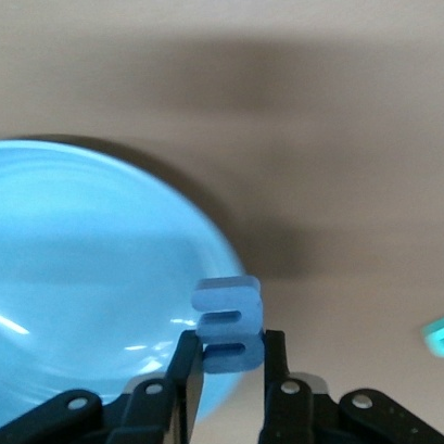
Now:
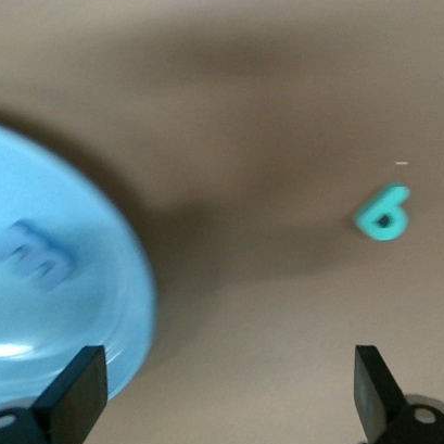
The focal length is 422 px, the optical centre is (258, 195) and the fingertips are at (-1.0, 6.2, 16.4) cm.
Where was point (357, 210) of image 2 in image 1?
[428, 326]
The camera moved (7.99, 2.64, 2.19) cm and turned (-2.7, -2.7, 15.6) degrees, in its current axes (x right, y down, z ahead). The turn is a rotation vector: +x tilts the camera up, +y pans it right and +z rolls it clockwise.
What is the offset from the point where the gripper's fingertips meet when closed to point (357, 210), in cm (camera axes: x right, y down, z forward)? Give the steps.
Same point in image 1: (428, 326)
Lens distortion: small
Corrected for the turn = (428, 326) rotated by (2.7, 2.7, -15.6) degrees = (476, 254)
Disparity in x = 476 - 357 = 119 px
Pixels from centre = 476 - 258 = 218 px
Depth = (focal length * move right - pixels from centre * move ahead) / disparity = (422 * 7.99 - 218 * 2.19) / 119 = (3371.78 - 477.42) / 119 = 2894.36 / 119 = 24.3 cm
Right of the camera = (x - centre x) * depth / focal length = (357 - 258) * 24.3 / 422 = 5.7 cm
Down from the camera = (y - centre y) * depth / focal length = (210 - 195) * 24.3 / 422 = 0.9 cm
From the fingertips = (right, down, depth) - fingertips = (5.7, 0.9, 24.3) - (-1.0, 6.2, 16.4) = (6.7, -5.3, 7.9) cm
Between the fingers? no
